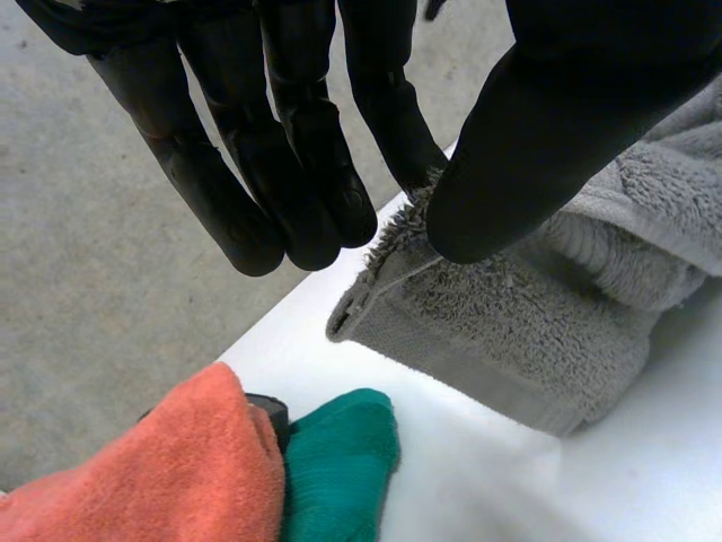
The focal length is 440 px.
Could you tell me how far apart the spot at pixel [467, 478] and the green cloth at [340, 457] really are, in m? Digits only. 0.090
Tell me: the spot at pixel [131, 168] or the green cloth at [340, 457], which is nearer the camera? green cloth at [340, 457]
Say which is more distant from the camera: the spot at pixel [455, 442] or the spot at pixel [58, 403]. spot at pixel [58, 403]
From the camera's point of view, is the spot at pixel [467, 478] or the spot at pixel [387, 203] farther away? spot at pixel [387, 203]
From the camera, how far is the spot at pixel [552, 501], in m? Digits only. 0.235
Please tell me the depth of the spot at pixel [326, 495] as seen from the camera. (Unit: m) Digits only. 0.290
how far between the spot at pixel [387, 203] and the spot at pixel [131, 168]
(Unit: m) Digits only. 0.421
